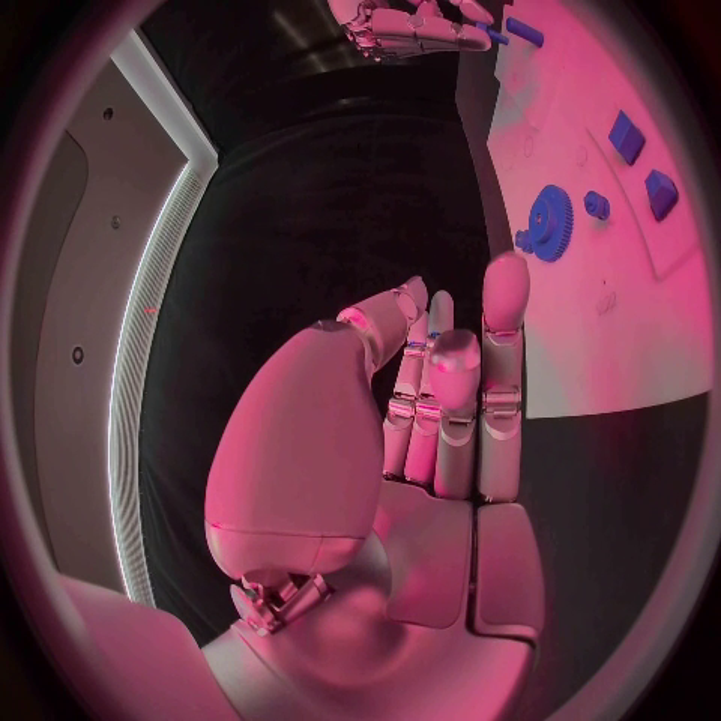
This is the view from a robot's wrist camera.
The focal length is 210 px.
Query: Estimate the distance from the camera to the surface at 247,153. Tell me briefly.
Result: 95.4 centimeters.
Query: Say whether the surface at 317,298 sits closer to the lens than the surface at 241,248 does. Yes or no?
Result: Yes
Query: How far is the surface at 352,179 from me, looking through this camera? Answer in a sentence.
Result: I'd say 75.2 centimeters.
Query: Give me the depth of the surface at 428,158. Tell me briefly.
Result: Maybe 70.3 centimeters.
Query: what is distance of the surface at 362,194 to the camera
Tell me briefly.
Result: Close to 73.2 centimeters.
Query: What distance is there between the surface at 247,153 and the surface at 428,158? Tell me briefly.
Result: roughly 115.2 centimeters
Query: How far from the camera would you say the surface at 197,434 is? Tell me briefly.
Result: Somewhere near 73.8 centimeters.
